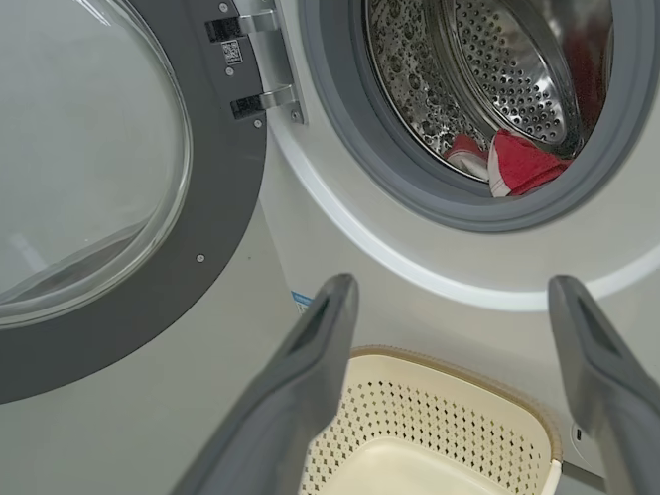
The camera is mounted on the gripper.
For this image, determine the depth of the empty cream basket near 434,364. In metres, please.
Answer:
approximately 0.512m
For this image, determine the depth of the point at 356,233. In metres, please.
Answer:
approximately 0.532m
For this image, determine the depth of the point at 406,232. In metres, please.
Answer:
approximately 0.498m
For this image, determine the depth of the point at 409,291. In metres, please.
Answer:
approximately 0.511m
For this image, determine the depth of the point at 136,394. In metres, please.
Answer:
approximately 0.782m
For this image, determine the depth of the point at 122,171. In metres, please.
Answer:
approximately 0.423m
